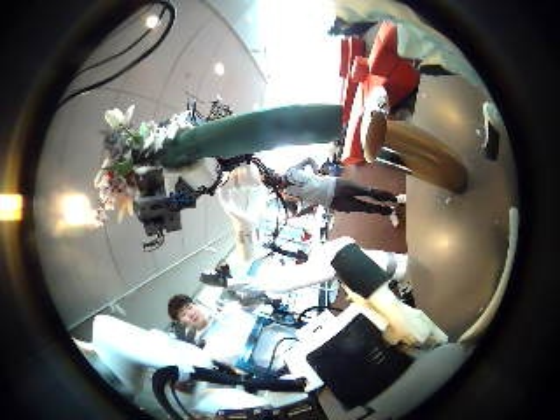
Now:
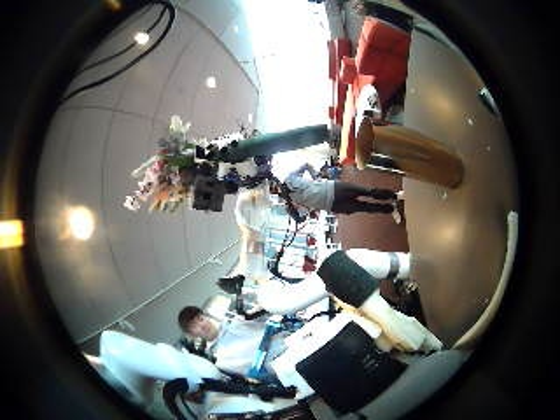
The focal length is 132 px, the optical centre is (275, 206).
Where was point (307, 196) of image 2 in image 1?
[307, 190]
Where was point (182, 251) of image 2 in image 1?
[177, 236]
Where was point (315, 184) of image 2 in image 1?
[317, 179]
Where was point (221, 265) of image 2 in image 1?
[215, 252]
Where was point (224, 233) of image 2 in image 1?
[220, 220]
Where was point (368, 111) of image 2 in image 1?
[376, 111]
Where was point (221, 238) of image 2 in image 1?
[217, 226]
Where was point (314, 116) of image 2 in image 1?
hidden
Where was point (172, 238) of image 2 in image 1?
hidden
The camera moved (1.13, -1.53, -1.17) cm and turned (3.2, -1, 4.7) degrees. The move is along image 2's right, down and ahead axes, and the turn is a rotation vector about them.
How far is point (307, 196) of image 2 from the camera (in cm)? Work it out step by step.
In image 1: (307, 190)
Lens distortion: small
Without the rotation = (307, 190) rotated by (-3.2, 1, -4.7) degrees = (308, 195)
Parallax in x = 308 - 307 = 1 px, too small to triangulate
Estimated depth ≈ 137.7 cm
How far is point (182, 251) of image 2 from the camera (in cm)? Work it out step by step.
In image 1: (177, 236)
Lens distortion: too large to triangulate
Estimated depth ≈ 172.4 cm
